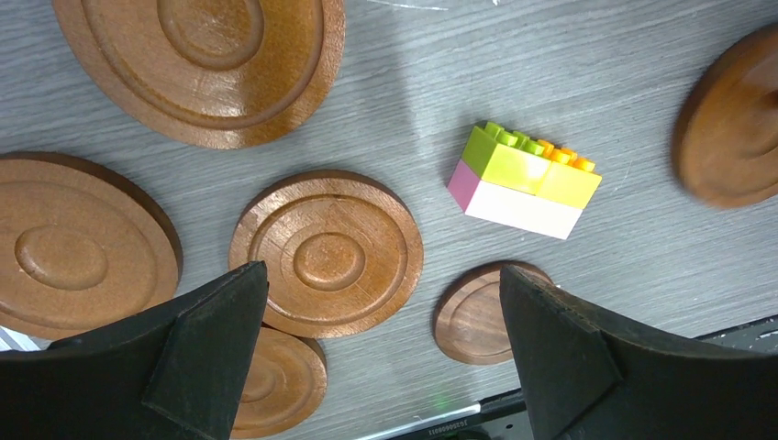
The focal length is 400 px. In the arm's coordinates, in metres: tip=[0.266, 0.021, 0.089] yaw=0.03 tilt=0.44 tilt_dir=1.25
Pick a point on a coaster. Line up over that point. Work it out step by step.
Coaster: pixel (327, 226)
Spot straight below the gripper: (364, 199)
Gap right in the picture ≈ -0.020 m
Gap up in the picture ≈ -0.016 m
Picture right, in the arm's axes = (cos(yaw), sin(yaw)) = (cos(0.03), sin(0.03)) = (1.000, 0.030)
Picture up, in the arm's axes = (-sin(yaw), cos(yaw)) = (-0.030, 1.000)
Move = gap right * picture right + gap up * picture up = -0.020 * (1.000, 0.030) + (-0.016) * (-0.030, 1.000) = (-0.020, -0.017) m
Target = tip + move = (0.266, 0.021) + (-0.020, -0.017) = (0.246, 0.004) m
Distance to move = sqrt((-0.020)^2 + (-0.017)^2) = 0.026 m
Lined up to begin with (within 0.02 m)? 0.026 >= 0.02, so no
